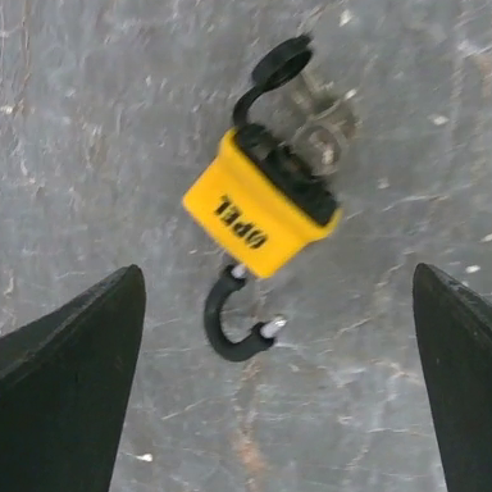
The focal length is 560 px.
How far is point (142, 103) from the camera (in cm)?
22.5
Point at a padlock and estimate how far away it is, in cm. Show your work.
Location: (262, 205)
Edge pixels: (208, 166), (332, 231)
Size in pixels = √((332 - 208)² + (231 - 166)²) = 140 px
Real size ≈ 4.9 cm
Distance = focal length · real size / size in pixels = 560 · 4.9 / 140 = 19.6 cm
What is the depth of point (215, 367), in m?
0.247
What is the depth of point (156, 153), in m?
0.229
